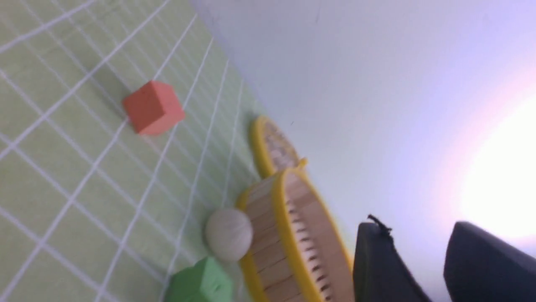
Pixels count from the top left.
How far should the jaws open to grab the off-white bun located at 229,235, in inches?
About 1.8 in.
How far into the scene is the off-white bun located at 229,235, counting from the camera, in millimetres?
I'd say 364 mm.
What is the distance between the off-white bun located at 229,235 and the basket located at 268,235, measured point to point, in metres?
Somewhere around 0.059 m.
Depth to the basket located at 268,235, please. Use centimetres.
The camera is 40.8 cm from the basket located at 268,235.
